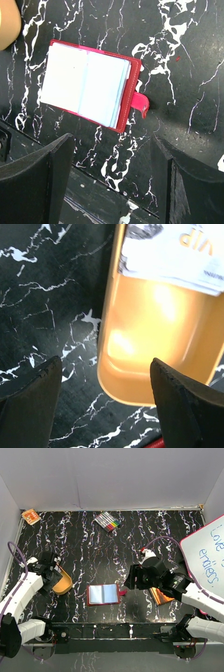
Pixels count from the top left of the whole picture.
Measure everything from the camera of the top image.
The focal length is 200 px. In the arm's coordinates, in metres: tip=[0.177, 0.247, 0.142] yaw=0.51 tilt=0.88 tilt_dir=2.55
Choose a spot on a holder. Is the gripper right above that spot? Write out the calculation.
Holder: pixel (8, 29)
Spot straight below the gripper: (161, 117)
Offset right in the image ≈ -0.249 m
Offset up in the image ≈ 0.138 m
Image right, in the arm's axes = (cos(yaw), sin(yaw)) = (cos(0.51), sin(0.51)) = (0.873, 0.488)
Image up, in the arm's axes = (-sin(yaw), cos(yaw)) = (-0.488, 0.873)
Move = offset right × image right + offset up × image up = -0.249 × (0.873, 0.488) + 0.138 × (-0.488, 0.873) = (-0.285, -0.001) m
New position = tip + move = (0.177, 0.247) + (-0.285, -0.001) = (-0.108, 0.246) m
Distance to move = √((-0.285)² + (-0.001)²) = 0.285 m
Lined up (within 0.02 m)? 0.285 ≥ 0.02, so no
